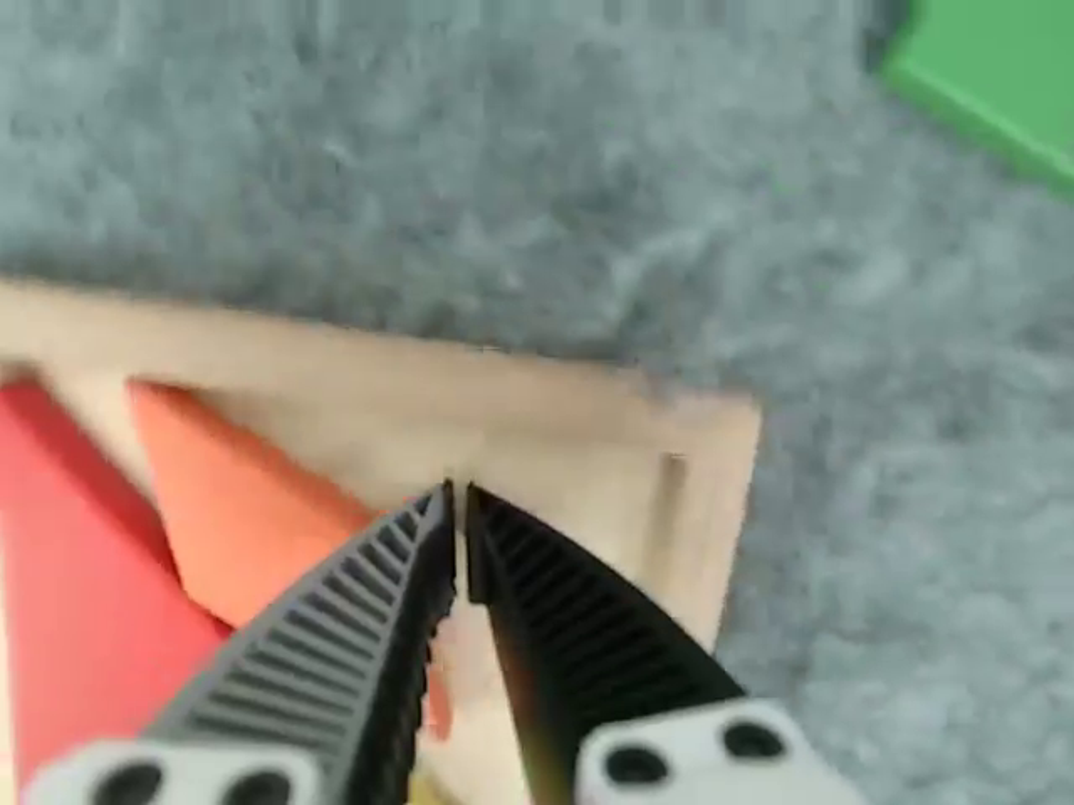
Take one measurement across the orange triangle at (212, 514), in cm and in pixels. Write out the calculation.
Physical size ≈ 2.4 cm
Endpoints: (178, 569), (260, 439)
Size in the image = √((260 - 178)² + (569 - 439)²) = 154 px
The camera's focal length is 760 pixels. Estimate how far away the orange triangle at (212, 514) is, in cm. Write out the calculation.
Distance from the camera = focal length · physical size / size in the image = 760 · 2.4 / 154 = 11.8 cm
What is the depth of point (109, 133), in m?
0.101
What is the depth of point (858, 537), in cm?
10.9
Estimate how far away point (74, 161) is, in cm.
10.3
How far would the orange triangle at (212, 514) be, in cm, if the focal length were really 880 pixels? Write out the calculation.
Distance from the camera = focal length · physical size / size in the image = 880 · 2.4 / 154 = 13.7 cm
